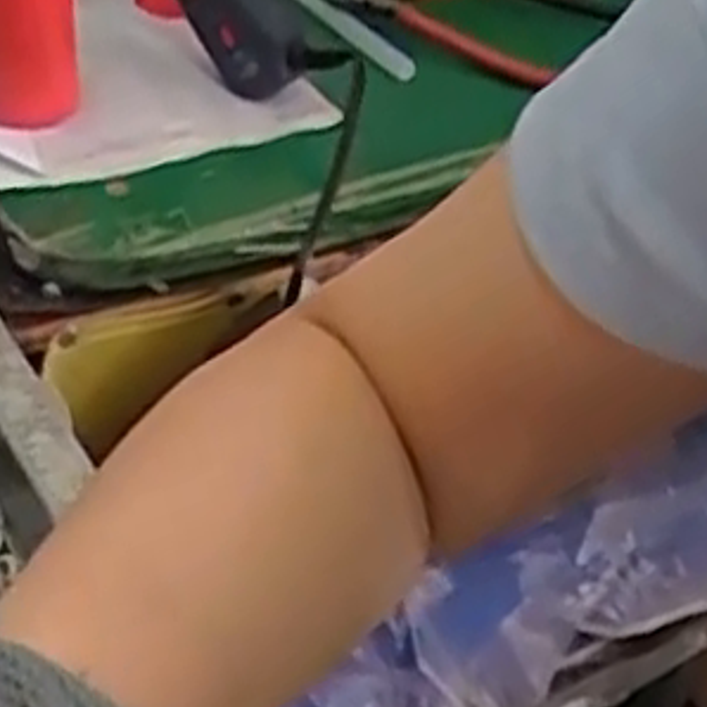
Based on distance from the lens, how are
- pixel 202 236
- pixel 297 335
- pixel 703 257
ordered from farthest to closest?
pixel 202 236, pixel 297 335, pixel 703 257

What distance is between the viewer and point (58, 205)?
62.5 centimetres

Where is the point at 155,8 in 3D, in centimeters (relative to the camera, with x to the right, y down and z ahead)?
(-10.2, -17.7, 73.9)

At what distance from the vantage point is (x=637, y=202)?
0.281m

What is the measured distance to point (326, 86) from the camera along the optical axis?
0.700 m

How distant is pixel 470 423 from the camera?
34.1 cm

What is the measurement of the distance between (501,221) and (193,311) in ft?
1.048

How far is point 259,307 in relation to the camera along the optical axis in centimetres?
65.5

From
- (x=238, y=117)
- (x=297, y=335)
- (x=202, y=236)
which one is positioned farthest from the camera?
(x=238, y=117)

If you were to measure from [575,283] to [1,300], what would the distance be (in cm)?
35.5

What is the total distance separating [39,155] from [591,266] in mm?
409

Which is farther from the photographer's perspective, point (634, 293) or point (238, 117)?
point (238, 117)

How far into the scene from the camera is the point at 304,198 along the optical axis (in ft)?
2.115

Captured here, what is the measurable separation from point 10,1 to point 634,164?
1.396 ft

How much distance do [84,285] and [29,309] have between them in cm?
2.5

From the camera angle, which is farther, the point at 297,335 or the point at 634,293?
the point at 297,335

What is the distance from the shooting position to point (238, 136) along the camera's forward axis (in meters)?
0.683

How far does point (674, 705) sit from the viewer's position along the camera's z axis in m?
1.337

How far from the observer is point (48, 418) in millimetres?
543

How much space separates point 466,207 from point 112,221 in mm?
304

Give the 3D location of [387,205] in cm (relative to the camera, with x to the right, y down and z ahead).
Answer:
(1.6, -6.8, 66.1)

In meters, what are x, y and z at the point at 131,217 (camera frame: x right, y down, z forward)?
(-0.096, -0.059, 0.626)
